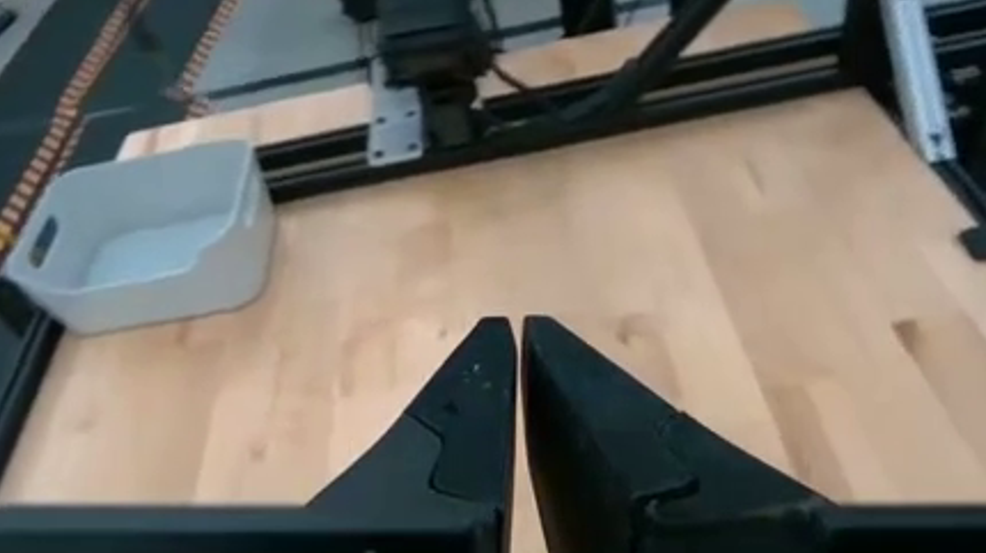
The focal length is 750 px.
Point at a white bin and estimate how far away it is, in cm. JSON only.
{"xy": [143, 251], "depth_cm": 67.4}
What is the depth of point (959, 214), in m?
0.525
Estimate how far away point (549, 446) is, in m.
0.089
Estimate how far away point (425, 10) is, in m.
0.596
